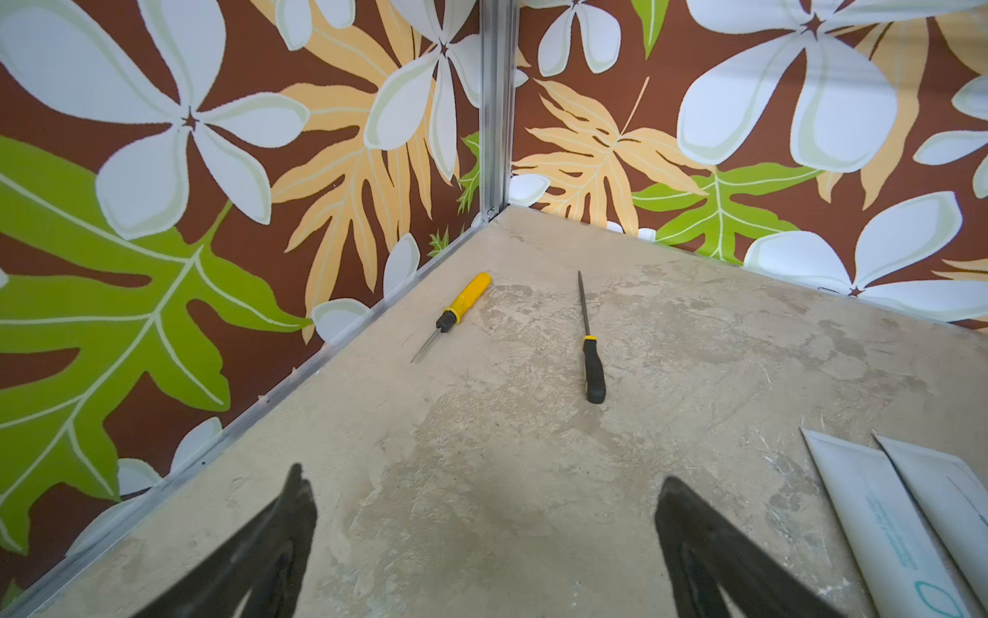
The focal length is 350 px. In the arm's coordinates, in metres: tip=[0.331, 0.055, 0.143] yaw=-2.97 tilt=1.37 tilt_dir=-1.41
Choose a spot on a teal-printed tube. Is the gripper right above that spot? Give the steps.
Teal-printed tube: at (881, 524)
Spot straight below the gripper: below the image
Gap right in the image ≈ 0.232 m
Gap up in the image ≈ 0.040 m
Image right, in the arm's axes = (cos(yaw), sin(yaw)) = (cos(-2.97), sin(-2.97)) = (-0.985, -0.171)
Image up, in the arm's axes = (-sin(yaw), cos(yaw)) = (0.171, -0.985)
Move = gap right × image right + gap up × image up = 0.232 × (-0.985, -0.171) + 0.040 × (0.171, -0.985) = (-0.222, -0.079) m
Target = tip + move = (0.331, 0.055) + (-0.222, -0.079) = (0.109, -0.024) m
Distance to move = √((-0.222)² + (-0.079)²) = 0.236 m
Lined up (within 0.02 m)? 0.236 ≥ 0.02, so no
